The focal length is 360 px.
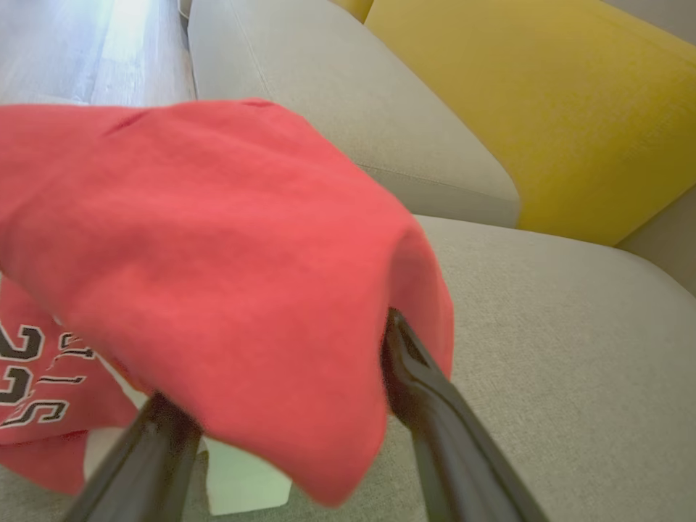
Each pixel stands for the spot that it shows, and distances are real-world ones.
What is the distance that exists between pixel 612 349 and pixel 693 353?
0.196m

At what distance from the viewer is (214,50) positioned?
89.5 centimetres

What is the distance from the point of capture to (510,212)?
2.295 ft

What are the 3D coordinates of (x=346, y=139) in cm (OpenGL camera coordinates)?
(-0.4, 17.8, -53.1)

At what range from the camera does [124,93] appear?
0.997 m

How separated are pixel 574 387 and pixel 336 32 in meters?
1.044

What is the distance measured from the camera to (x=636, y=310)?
52.4cm

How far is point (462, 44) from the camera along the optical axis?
97.1 centimetres

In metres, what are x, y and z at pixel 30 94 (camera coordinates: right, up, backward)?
(-0.812, 0.430, -0.811)

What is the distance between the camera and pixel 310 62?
0.720 meters

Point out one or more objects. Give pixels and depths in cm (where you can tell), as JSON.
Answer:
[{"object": "plain red garment", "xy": [201, 254]}, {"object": "yellow back cushion", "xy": [565, 109], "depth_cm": 74.1}]

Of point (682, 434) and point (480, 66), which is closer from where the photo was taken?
point (682, 434)

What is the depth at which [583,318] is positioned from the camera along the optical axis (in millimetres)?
438

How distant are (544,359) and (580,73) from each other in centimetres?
64.3

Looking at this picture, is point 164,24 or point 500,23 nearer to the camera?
point 500,23

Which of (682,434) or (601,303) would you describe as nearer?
(682,434)

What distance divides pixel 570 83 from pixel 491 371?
692 mm

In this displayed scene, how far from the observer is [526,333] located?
0.362 m
